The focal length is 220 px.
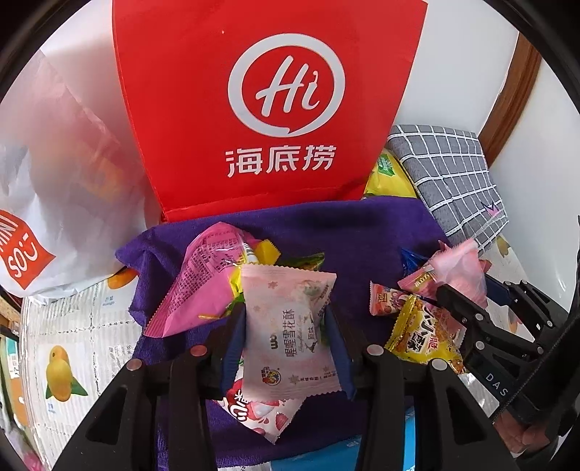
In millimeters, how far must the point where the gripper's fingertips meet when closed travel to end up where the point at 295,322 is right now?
29

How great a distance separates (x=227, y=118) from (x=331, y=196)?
0.138 metres

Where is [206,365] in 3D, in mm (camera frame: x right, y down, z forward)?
(-28, 41, 69)

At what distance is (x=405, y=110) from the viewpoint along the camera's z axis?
0.272m

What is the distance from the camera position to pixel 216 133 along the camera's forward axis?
0.455 feet

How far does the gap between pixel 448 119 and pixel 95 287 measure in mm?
633

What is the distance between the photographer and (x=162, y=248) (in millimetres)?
184

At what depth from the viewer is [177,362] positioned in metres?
0.065

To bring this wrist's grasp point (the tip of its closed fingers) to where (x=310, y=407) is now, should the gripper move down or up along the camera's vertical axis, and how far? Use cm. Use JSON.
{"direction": "down", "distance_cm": 8.9}

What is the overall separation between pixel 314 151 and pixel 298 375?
16.8 cm

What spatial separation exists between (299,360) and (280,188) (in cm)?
15.6

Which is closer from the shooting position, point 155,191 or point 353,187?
point 155,191

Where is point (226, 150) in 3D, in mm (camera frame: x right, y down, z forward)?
(-46, -77, 154)

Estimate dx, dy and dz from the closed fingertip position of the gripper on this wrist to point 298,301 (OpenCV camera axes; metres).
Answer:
(0.006, -0.011, -0.024)

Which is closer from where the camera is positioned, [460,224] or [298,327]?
[298,327]

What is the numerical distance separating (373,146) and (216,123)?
0.482 feet

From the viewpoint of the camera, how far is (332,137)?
0.169 metres

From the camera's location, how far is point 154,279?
0.168m

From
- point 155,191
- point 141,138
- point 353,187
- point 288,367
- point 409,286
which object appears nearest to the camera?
point 288,367

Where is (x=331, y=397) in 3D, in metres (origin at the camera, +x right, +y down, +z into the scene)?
(0.037, 0.119, 0.151)

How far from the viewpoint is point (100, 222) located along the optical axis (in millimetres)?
140

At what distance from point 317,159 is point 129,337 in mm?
238

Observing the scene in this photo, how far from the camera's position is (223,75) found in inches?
4.04

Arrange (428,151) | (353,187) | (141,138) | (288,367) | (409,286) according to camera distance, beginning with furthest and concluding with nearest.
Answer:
1. (428,151)
2. (353,187)
3. (409,286)
4. (141,138)
5. (288,367)

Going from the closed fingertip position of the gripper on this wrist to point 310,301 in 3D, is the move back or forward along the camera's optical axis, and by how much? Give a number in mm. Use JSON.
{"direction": "back", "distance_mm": 22}

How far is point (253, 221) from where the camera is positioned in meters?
0.213

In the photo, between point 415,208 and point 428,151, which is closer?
point 415,208
